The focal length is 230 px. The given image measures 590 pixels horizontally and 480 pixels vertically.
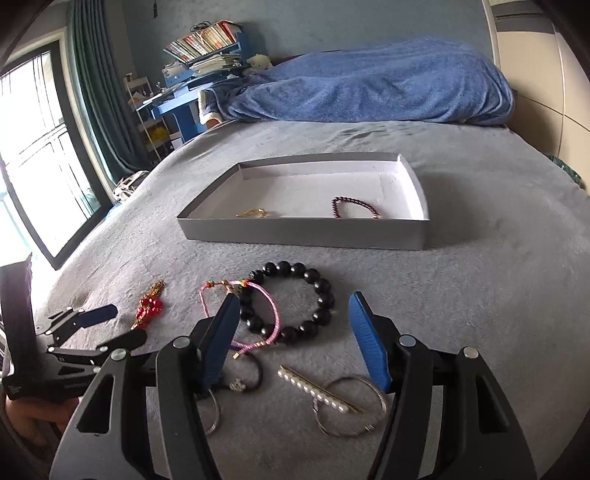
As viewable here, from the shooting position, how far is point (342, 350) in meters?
0.15

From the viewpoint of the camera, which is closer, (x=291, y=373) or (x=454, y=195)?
(x=291, y=373)

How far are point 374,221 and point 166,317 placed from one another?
22.4 centimetres

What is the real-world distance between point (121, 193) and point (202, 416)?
1743 millimetres

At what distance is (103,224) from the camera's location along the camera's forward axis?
41.6 centimetres

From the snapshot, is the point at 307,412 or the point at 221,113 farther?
the point at 221,113

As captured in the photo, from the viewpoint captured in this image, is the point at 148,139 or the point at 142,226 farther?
the point at 148,139

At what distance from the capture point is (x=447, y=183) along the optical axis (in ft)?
0.95

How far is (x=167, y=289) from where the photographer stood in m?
0.23

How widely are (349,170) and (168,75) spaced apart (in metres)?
1.93

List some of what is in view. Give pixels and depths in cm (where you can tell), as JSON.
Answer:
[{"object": "pearl clip", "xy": [316, 387], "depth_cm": 12.9}, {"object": "pink cord bracelet", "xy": [254, 314]}, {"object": "silver ring", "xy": [384, 403]}, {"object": "dark purple bead bracelet", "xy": [354, 206]}, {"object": "blue blanket", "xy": [368, 85], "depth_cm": 67.7}, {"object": "grey box", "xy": [305, 234], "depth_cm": 22.6}]

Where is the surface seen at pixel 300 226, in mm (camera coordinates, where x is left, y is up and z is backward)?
(-8, 16, -220)

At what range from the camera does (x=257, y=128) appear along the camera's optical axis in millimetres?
811

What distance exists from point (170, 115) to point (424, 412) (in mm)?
2379

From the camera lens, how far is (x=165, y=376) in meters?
0.05

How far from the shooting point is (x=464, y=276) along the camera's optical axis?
0.17 meters

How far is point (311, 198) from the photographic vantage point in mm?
316

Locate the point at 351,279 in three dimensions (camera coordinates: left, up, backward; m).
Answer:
(-0.054, -0.033, -0.196)
